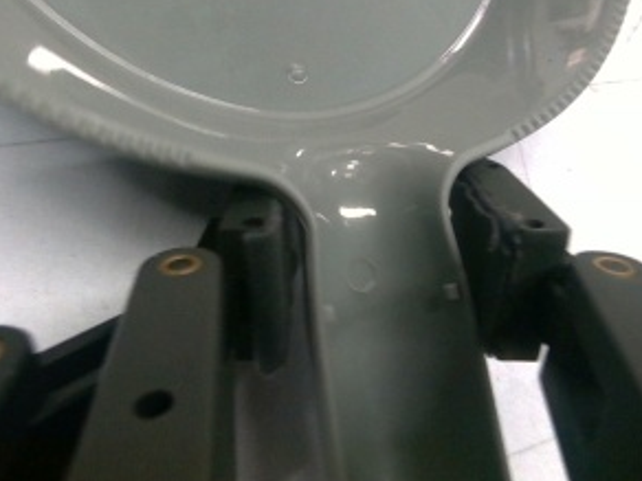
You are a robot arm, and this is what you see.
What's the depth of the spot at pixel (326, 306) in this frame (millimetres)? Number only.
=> 84
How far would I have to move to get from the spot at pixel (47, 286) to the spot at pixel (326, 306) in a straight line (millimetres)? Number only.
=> 55
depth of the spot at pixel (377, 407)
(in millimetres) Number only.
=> 77
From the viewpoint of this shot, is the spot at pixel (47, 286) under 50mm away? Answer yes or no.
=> No
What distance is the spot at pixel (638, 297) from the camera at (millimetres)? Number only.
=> 65
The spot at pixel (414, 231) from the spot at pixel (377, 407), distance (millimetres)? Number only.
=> 33
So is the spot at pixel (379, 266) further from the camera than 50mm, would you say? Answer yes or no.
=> Yes
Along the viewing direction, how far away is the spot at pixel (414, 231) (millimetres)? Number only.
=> 90
